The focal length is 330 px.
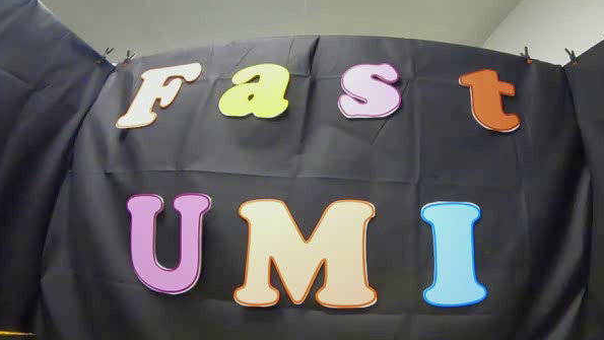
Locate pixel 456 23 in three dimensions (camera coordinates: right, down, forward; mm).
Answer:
(1404, -1766, 2729)

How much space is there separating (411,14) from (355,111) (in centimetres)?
240.6

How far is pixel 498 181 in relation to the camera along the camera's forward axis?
824mm

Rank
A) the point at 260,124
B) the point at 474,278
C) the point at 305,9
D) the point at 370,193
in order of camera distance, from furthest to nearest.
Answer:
the point at 305,9
the point at 260,124
the point at 370,193
the point at 474,278

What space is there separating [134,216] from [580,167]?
145.7 centimetres

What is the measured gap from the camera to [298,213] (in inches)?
33.83

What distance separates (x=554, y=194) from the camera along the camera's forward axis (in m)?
0.764

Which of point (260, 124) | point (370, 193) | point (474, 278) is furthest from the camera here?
point (260, 124)

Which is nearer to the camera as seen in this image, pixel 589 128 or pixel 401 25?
pixel 589 128

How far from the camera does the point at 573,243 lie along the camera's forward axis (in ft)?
2.247

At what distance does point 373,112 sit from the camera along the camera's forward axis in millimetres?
998

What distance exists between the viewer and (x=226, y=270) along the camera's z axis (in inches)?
32.31

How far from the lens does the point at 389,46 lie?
116.2 centimetres

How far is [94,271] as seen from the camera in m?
0.896

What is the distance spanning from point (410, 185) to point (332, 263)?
32.3 centimetres

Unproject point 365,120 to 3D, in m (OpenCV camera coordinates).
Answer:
(0.190, -0.178, 0.983)

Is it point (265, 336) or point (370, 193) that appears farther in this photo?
point (370, 193)

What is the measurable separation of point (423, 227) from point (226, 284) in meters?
0.553

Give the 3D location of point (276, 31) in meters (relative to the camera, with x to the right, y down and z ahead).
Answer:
(-0.305, -1.541, 2.937)

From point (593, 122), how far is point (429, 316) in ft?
3.099

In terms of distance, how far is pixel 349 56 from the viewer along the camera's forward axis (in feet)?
3.774

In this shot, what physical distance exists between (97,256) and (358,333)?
881 millimetres

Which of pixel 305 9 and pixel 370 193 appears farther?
pixel 305 9
